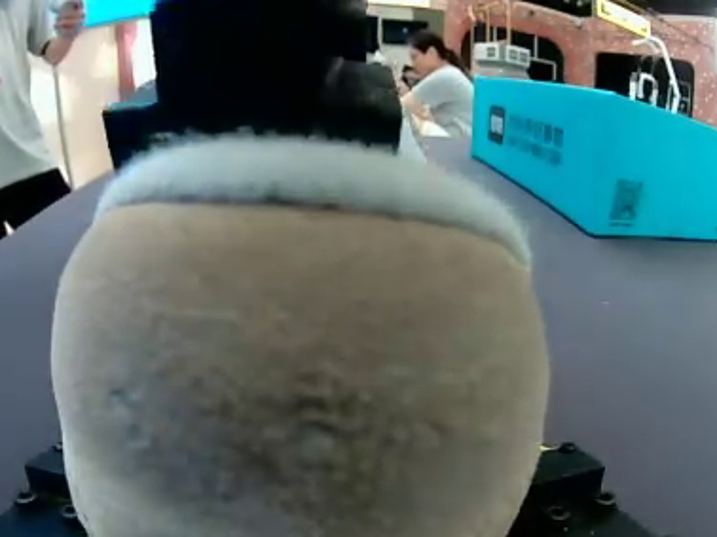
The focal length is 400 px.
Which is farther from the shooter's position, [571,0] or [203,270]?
[571,0]

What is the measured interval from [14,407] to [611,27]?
702.3 centimetres

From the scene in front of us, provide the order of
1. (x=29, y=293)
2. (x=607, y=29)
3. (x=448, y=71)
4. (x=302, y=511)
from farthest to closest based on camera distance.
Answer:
(x=607, y=29)
(x=448, y=71)
(x=29, y=293)
(x=302, y=511)

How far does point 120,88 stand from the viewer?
368.3 cm

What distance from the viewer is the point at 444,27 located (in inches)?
221.95

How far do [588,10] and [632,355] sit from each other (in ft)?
23.177

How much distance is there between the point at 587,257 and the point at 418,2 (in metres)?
6.837

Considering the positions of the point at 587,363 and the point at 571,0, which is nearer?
the point at 587,363

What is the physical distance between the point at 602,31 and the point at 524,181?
6561 millimetres

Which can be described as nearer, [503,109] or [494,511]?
[494,511]

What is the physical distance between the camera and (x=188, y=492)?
0.129 feet

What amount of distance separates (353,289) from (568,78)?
701.2 cm

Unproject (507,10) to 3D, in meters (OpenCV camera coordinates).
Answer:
(2.517, -4.149, 5.177)

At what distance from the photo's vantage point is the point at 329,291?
4.4cm

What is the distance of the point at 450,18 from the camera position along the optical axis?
5.562m

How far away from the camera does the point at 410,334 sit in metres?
0.045

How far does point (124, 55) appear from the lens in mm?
3579

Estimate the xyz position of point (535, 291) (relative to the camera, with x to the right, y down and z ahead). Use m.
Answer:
(0.121, 0.015, 0.254)

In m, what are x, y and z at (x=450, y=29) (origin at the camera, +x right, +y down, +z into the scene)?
(1.604, -3.917, 5.631)

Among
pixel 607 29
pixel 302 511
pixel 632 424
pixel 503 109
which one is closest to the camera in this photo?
pixel 302 511

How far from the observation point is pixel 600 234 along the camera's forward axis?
1.131 feet

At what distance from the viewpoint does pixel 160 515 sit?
39mm

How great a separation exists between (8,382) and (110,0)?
4.748 feet
